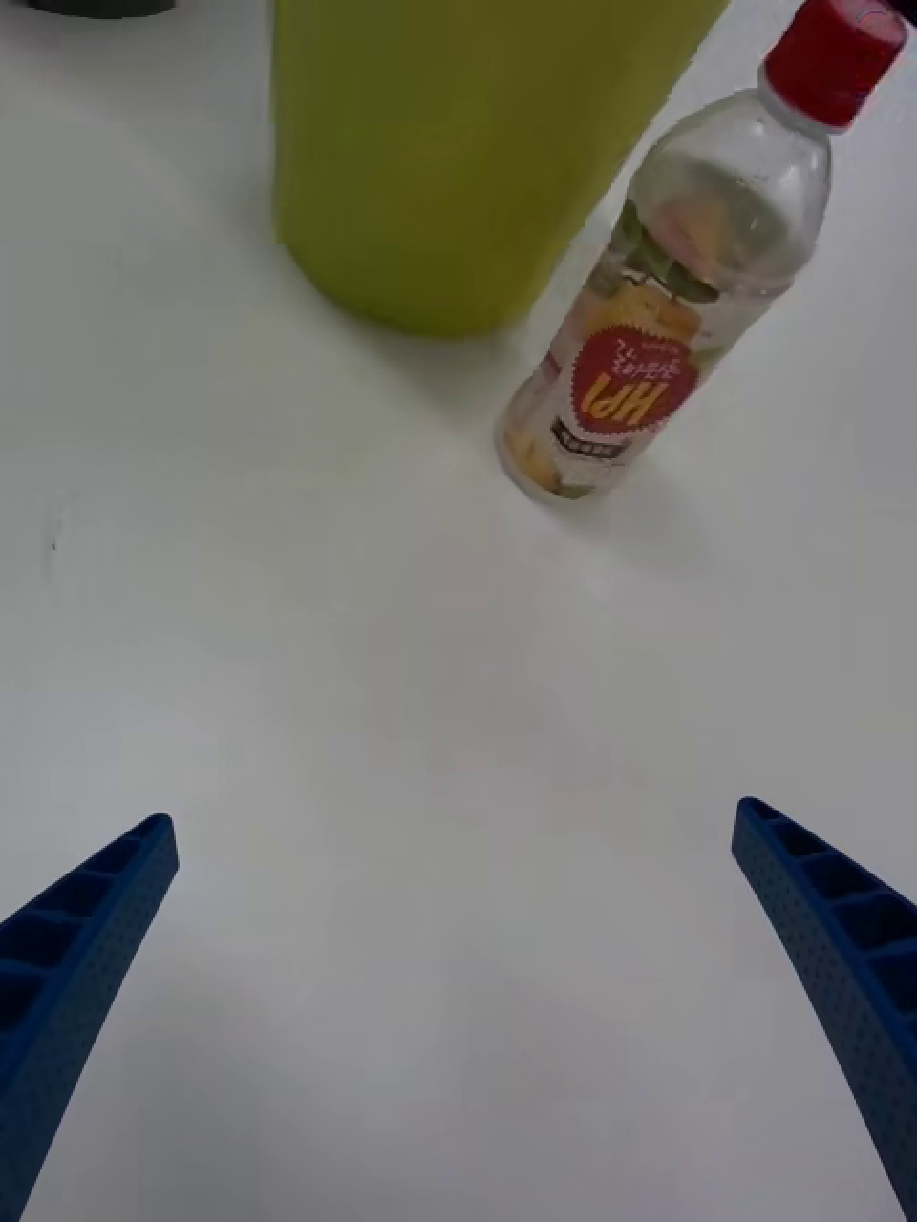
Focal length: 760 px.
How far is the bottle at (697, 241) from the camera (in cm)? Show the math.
Real size ≈ 6.4 cm
Opposite edges: (624, 201), (786, 290)
Size in the image = √((786 − 624)² + (290 − 201)²) = 185 px
Depth = focal length × real size ÷ size in the image = 760 × 6.4 ÷ 185 = 26.3 cm
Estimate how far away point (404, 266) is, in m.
0.349
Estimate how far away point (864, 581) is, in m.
0.403
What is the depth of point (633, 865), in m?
0.301
